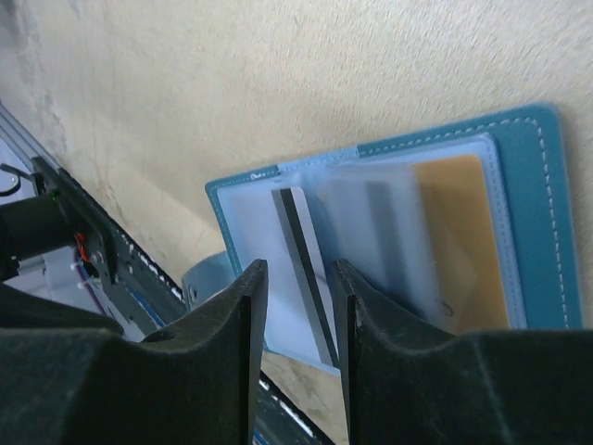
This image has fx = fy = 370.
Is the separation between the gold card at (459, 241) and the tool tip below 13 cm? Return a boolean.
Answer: true
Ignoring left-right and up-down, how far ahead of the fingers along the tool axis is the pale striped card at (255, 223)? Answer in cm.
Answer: 2.8
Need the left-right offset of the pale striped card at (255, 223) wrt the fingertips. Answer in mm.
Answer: left by 21
